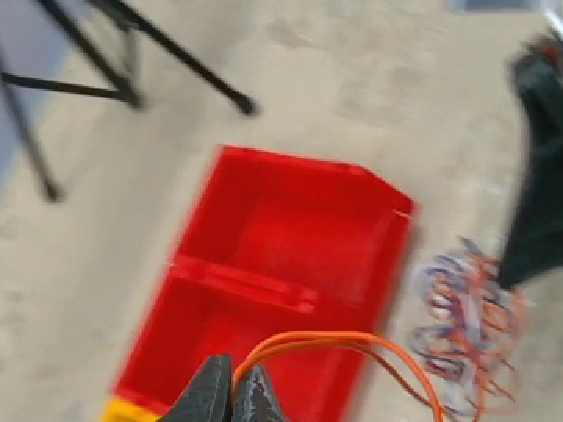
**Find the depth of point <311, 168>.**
20.3 inches

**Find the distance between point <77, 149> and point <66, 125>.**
1.8 inches

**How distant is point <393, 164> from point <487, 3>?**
12.2 inches

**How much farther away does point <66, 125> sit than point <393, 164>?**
7.0 inches

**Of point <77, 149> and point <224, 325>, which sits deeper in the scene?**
Point <77, 149>

